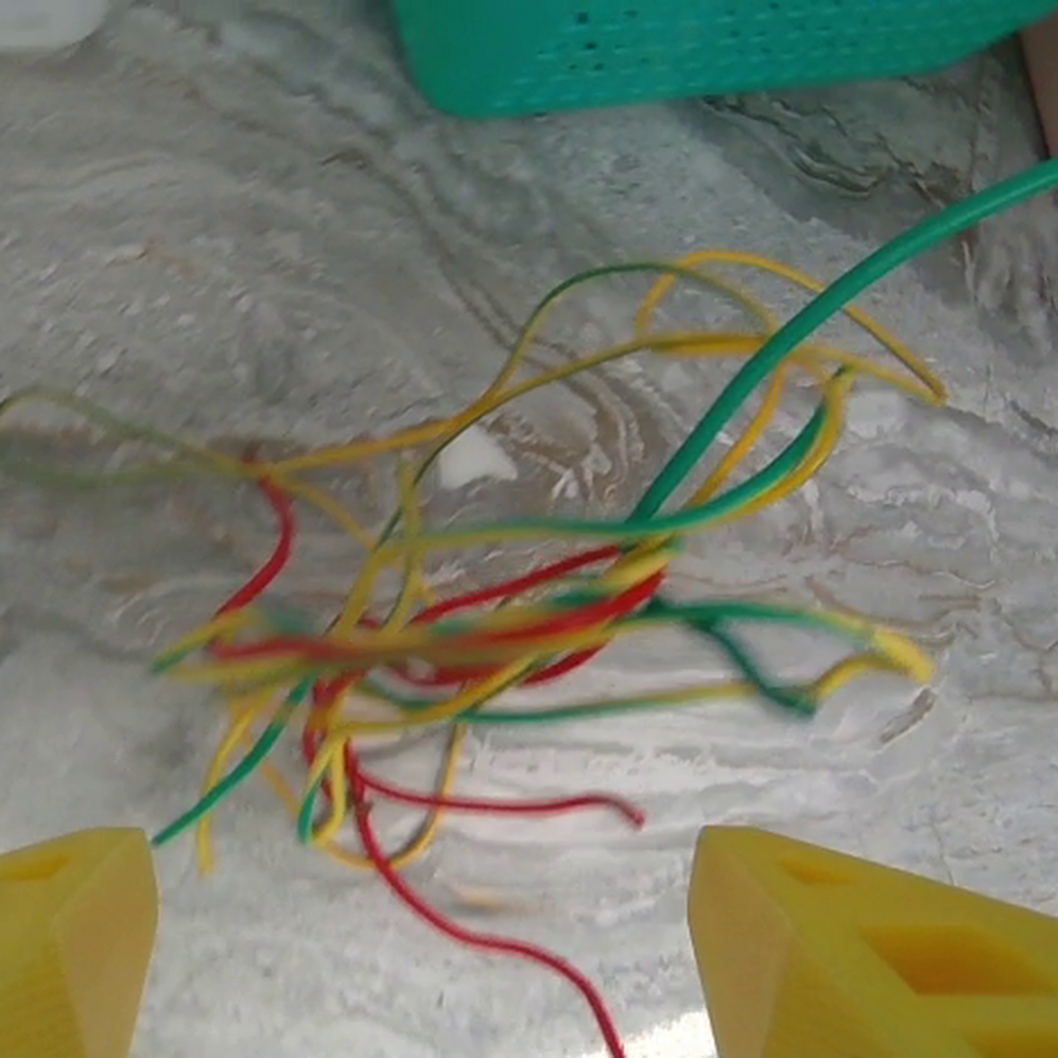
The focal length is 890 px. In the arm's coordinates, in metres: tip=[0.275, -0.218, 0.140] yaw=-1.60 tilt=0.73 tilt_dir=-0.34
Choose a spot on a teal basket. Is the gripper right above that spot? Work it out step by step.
Teal basket: at (484, 57)
Spot straight below the gripper: (285, 811)
Offset right in the image ≈ 0.039 m
Offset up in the image ≈ 0.179 m
Image right, in the arm's axes = (cos(yaw), sin(yaw)) = (cos(-1.60), sin(-1.60)) = (-0.029, -1.000)
Image up, in the arm's axes = (-sin(yaw), cos(yaw)) = (1.000, -0.029)
Move = offset right · image right + offset up · image up = 0.039 · (-0.029, -1.000) + 0.179 · (1.000, -0.029) = (0.178, -0.044) m
Goal = tip + move = (0.275, -0.218) + (0.178, -0.044) = (0.453, -0.262) m
Distance to move = √(0.178² + (-0.044)²) = 0.183 m
Lined up (within 0.02 m)? 0.183 ≥ 0.02, so no
